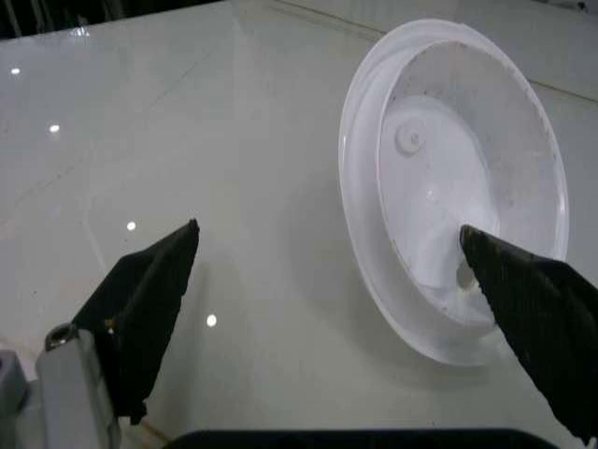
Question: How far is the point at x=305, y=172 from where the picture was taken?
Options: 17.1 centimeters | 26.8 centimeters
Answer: 17.1 centimeters

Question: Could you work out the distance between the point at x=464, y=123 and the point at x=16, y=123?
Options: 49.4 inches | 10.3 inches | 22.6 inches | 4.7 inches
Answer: 10.3 inches

